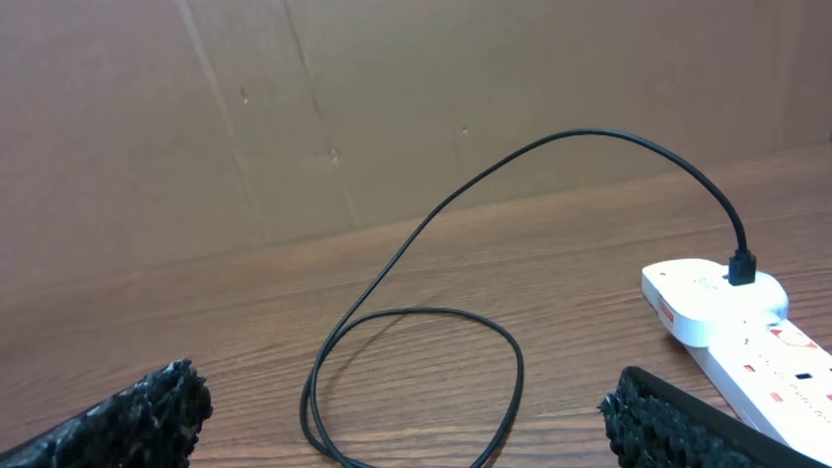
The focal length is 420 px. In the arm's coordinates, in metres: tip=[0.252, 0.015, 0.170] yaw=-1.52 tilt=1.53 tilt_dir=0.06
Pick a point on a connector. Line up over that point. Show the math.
Connector: pixel (744, 260)
Spot straight below the gripper: below the image
Error right in the image ~ 0.191 m
Error up in the image ~ 0.162 m
Image right, in the arm's axes = (cos(yaw), sin(yaw)) = (cos(-1.52), sin(-1.52)) = (0.051, -0.999)
Image up, in the arm's axes = (-sin(yaw), cos(yaw)) = (0.999, 0.051)
Move = error right * image right + error up * image up = 0.191 * (0.051, -0.999) + 0.162 * (0.999, 0.051) = (0.172, -0.183) m
Goal = tip + move = (0.252, 0.015) + (0.172, -0.183) = (0.424, -0.168) m
Distance to move = sqrt(0.172**2 + (-0.183)**2) = 0.251 m
Lined up to begin with (within 0.02 m)? 0.251 >= 0.02, so no
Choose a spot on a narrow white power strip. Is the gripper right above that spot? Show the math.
Narrow white power strip: pixel (763, 363)
Spot straight below the gripper: below the image
Error right in the image ~ 0.185 m
Error up in the image ~ 0.127 m
Image right, in the arm's axes = (cos(yaw), sin(yaw)) = (cos(-1.52), sin(-1.52)) = (0.051, -0.999)
Image up, in the arm's axes = (-sin(yaw), cos(yaw)) = (0.999, 0.051)
Move = error right * image right + error up * image up = 0.185 * (0.051, -0.999) + 0.127 * (0.999, 0.051) = (0.136, -0.178) m
Goal = tip + move = (0.252, 0.015) + (0.136, -0.178) = (0.388, -0.163) m
Distance to move = sqrt(0.136**2 + (-0.178)**2) = 0.224 m
Lined up (within 0.02 m)? 0.224 >= 0.02, so no
